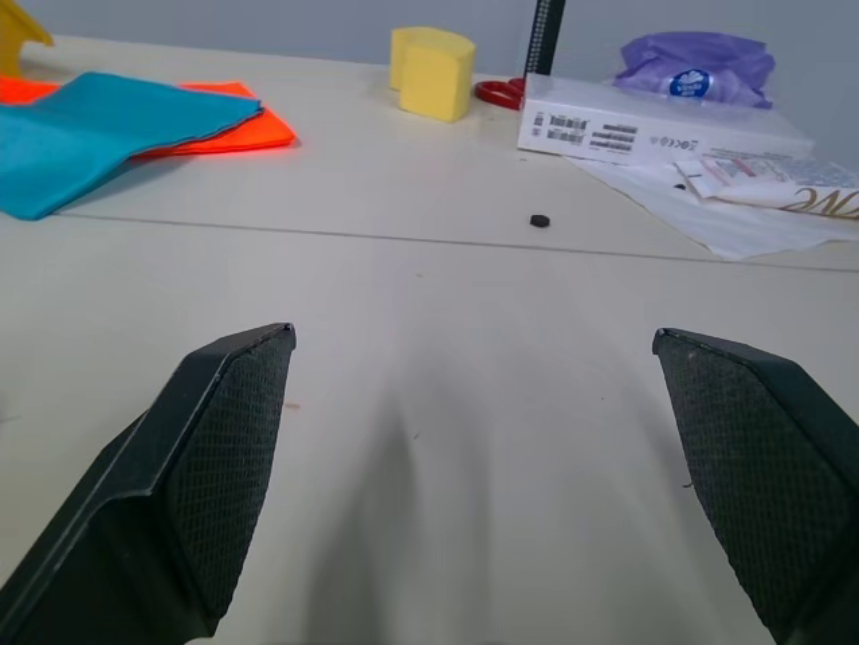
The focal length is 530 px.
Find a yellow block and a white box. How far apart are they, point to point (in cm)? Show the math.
Yellow block: at (436, 63), depth ≈ 40.7 cm
White box: at (583, 120), depth ≈ 36.6 cm
Difference across the image ≈ 11.6 cm
Depth difference = 40.7 - 36.6 = 4.1 cm
Straight-line distance = √(difference across the image² + depth difference²) = √(11.6² + 4.1²) = 12.3 cm
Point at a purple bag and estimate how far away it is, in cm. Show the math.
Location: (722, 67)
Opposite edges: (622, 53), (768, 74)
Size in pixels = √((768 - 622)² + (74 - 53)²) = 148 px
True size ≈ 11.7 cm
Distance = focal length × true size / size in pixels = 530 × 11.7 / 148 = 41.9 cm
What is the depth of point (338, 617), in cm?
11.1
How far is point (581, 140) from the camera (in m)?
0.372
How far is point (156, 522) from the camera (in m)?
0.056
